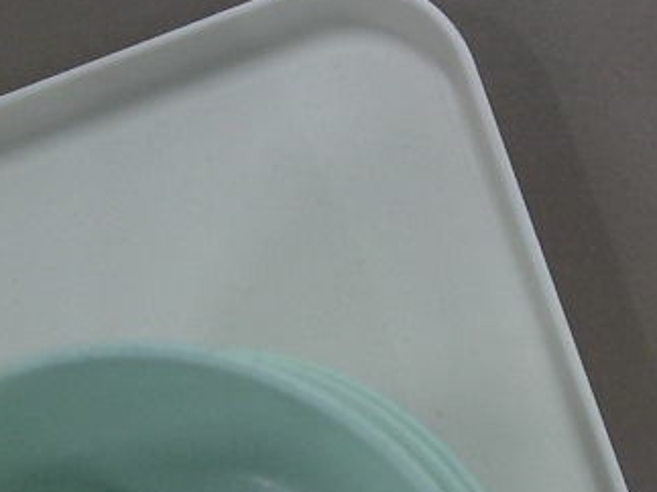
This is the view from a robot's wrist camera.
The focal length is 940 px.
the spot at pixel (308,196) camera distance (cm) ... 24.6
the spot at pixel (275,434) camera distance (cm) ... 21.2
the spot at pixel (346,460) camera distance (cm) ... 21.2
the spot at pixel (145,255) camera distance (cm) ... 25.5
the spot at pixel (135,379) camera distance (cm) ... 20.4
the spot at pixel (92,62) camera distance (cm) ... 25.2
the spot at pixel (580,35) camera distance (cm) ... 23.5
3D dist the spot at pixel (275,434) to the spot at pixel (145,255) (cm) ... 6.8
